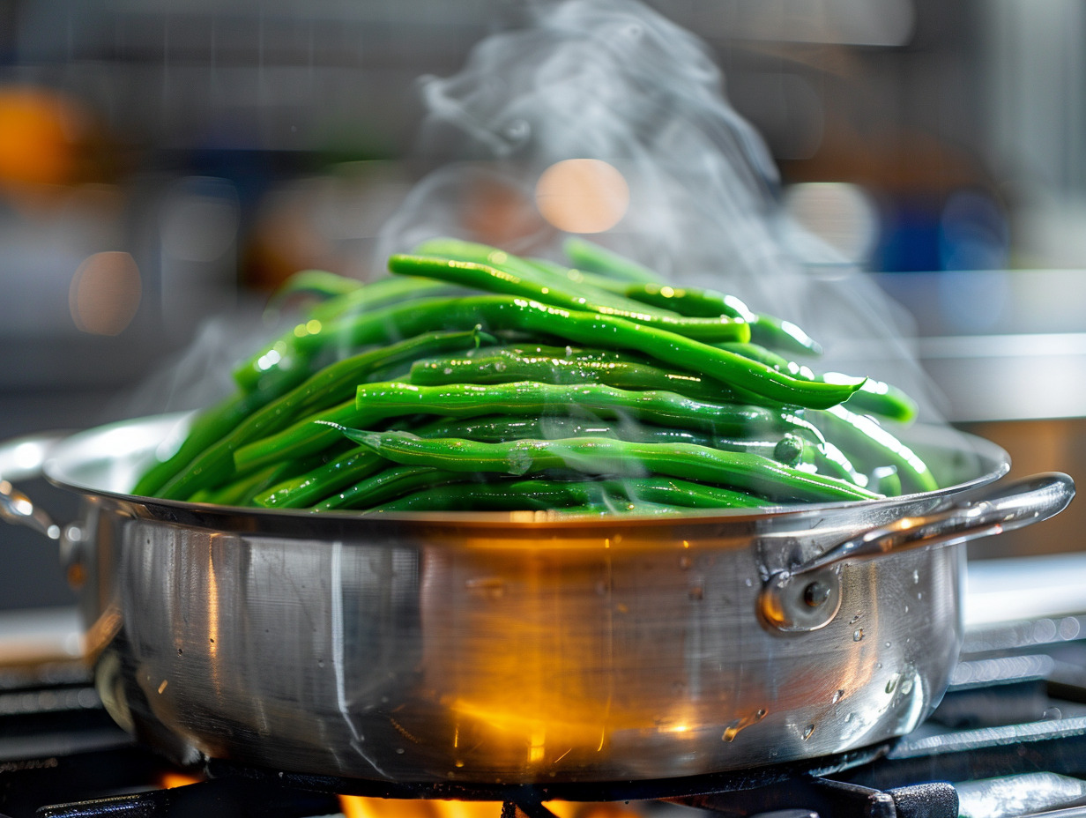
Query: Please report the distance between the lens and the green bean at pixel (566, 330).
Result: 39.3 cm
Query: Please report the distance between the lens and the pot handle at pixel (903, 534).
Result: 33.4 cm
Query: Please report the distance between the lens and point (1035, 501).
Result: 34.4 cm
Query: Please report the distance between the lens and point (1039, 609).
Result: 51.4 cm
Query: Please report the distance between the lens and point (728, 397).
Result: 39.0 cm
